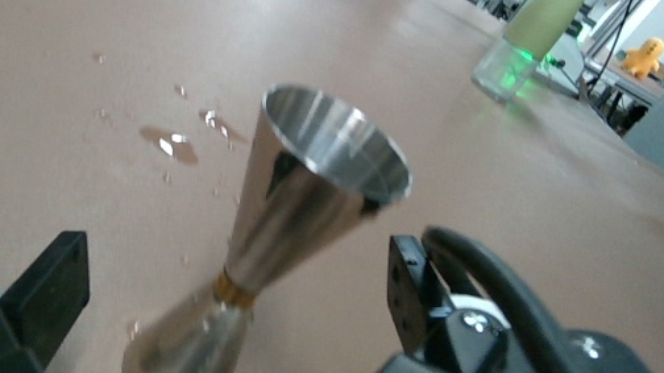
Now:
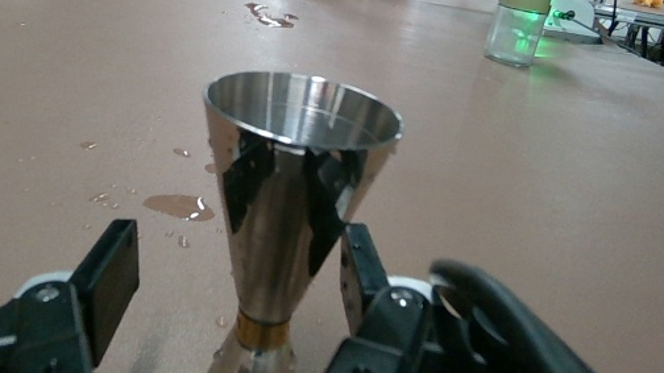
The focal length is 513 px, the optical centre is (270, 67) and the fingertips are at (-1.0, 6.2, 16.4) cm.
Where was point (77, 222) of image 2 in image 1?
[79, 131]
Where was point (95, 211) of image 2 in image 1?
[96, 125]
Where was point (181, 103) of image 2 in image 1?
[188, 40]
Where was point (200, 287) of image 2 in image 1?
[174, 225]
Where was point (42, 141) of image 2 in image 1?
[58, 40]
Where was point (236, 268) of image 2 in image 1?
[237, 238]
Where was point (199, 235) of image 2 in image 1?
[181, 176]
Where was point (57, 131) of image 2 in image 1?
[73, 33]
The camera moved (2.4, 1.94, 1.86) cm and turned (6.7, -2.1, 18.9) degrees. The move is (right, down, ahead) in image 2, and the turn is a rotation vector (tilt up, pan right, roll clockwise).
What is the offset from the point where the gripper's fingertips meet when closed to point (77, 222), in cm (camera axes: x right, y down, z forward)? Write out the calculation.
In image 1: (79, 131)
Lens distortion: small
Without the rotation = (79, 131) rotated by (-6.7, 2.1, -18.9) degrees = (136, 248)
Disparity in x = 136 − 77 = 59 px
Pixels from centre = 136 − 270 = -134 px
Depth = (focal length × move right − pixels from centre × move ahead) / disparity = (513 × 2.4 − (-134) × 1.86) / 59 = (1231.2 − (-249.24)) / 59 = 1480.44 / 59 = 25.1 cm
Right of the camera = (x − centre x) × depth / focal length = (77 − 270) × 25.1 / 513 = -9.4 cm
Down from the camera = (y − centre y) × depth / focal length = (222 − 67) × 25.1 / 513 = 7.6 cm
Offset = (right, down, depth) − fingertips = (-9.4, 7.6, 25.1) − (-1.0, 6.2, 16.4) = (-8.4, 1.4, 8.7) cm
Would the fingertips close on that exact spot? no
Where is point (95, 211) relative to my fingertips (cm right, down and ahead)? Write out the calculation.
In image 1: (96, 125)
Lens distortion: small
Without the rotation = (96, 125) rotated by (-6.7, 2.1, -18.9) degrees = (150, 236)
Disparity in x = 150 − 95 = 55 px
Pixels from centre = 150 − 270 = -120 px
Depth = (focal length × move right − pixels from centre × move ahead) / disparity = (513 × 2.4 − (-120) × 1.86) / 55 = (1231.2 − (-223.2)) / 55 = 1454.4 / 55 = 26.4 cm
Right of the camera = (x − centre x) × depth / focal length = (95 − 270) × 26.4 / 513 = -9.0 cm
Down from the camera = (y − centre y) × depth / focal length = (211 − 67) × 26.4 / 513 = 7.4 cm
Offset = (right, down, depth) − fingertips = (-9.0, 7.4, 26.4) − (-1.0, 6.2, 16.4) = (-8.0, 1.2, 10.0) cm
Would the fingertips close on that exact spot? no
